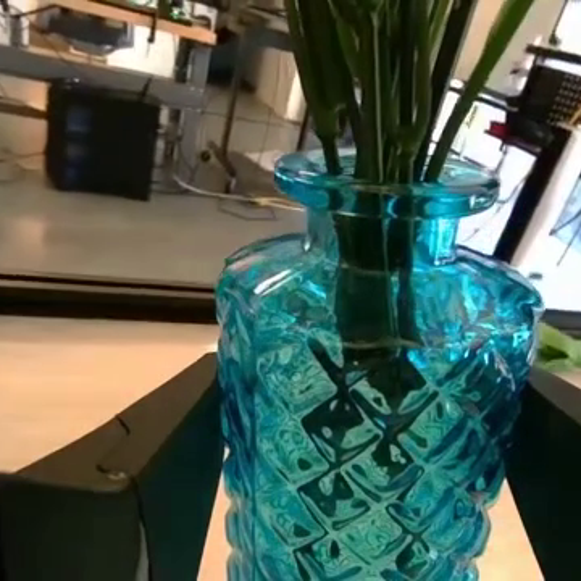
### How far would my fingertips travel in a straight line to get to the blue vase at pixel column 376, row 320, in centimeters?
3.4 centimeters

